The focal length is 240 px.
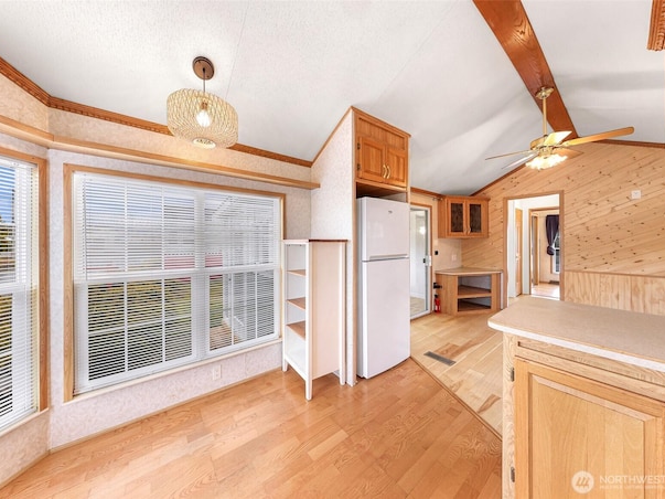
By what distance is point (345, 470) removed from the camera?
143 cm

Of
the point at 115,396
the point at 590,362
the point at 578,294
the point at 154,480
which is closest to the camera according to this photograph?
the point at 590,362

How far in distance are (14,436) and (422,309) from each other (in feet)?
15.2

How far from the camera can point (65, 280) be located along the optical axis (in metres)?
1.52

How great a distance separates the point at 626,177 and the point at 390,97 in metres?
3.91

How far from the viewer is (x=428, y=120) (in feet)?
8.40

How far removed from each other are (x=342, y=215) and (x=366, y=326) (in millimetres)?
1090

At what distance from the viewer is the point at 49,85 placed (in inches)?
56.3

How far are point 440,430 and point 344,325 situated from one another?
1.03m

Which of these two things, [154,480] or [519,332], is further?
[154,480]

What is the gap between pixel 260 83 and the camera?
1756mm

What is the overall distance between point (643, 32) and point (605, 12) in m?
0.35

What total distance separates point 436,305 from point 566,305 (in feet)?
10.8

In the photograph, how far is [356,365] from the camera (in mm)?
2363

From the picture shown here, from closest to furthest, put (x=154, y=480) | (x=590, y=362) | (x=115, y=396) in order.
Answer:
(x=590, y=362)
(x=154, y=480)
(x=115, y=396)

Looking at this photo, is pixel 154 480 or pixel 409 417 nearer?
pixel 154 480

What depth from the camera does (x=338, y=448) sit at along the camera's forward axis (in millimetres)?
1577

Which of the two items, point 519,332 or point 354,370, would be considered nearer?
point 519,332

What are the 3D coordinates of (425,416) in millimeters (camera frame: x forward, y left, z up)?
(1868, -712, -1294)

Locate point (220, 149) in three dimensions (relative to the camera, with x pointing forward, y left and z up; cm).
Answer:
(211, 102, 90)

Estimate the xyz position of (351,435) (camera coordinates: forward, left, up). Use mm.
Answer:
(1682, -126, -1308)

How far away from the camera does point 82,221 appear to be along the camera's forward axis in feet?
5.17

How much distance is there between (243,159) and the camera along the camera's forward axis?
2260 millimetres
